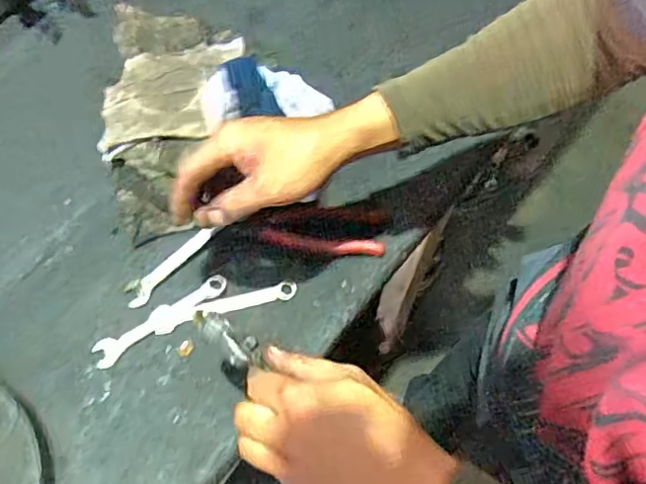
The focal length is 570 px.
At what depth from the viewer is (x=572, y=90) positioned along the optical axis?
0.430 m

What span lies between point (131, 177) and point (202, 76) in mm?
139

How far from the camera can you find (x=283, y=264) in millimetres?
620

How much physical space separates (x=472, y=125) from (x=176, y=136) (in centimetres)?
32.1

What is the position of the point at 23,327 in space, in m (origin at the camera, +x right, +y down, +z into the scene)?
(-0.298, 0.085, 0.565)

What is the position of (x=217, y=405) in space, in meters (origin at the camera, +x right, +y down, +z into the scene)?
(-0.100, 0.156, 0.544)

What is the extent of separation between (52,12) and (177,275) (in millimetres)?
429

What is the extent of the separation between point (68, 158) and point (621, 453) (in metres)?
0.620

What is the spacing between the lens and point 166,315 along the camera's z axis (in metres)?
0.580

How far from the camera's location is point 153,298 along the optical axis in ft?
1.914

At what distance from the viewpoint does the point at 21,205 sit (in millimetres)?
640

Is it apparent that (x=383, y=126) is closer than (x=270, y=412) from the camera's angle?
No

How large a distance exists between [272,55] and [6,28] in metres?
0.354

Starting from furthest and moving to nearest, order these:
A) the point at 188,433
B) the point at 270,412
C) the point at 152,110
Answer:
the point at 152,110, the point at 188,433, the point at 270,412

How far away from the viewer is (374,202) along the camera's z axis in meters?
0.657

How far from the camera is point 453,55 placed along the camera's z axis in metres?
0.446

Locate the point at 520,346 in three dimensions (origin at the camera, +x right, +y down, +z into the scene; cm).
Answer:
(15.3, 8.1, 44.5)

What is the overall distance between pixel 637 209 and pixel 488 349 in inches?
10.51

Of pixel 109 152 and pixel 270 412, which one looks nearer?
pixel 270 412

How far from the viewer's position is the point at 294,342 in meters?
0.573

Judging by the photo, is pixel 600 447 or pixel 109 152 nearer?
pixel 600 447

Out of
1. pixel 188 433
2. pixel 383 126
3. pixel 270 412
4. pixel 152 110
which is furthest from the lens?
pixel 152 110

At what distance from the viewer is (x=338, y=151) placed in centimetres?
43.1
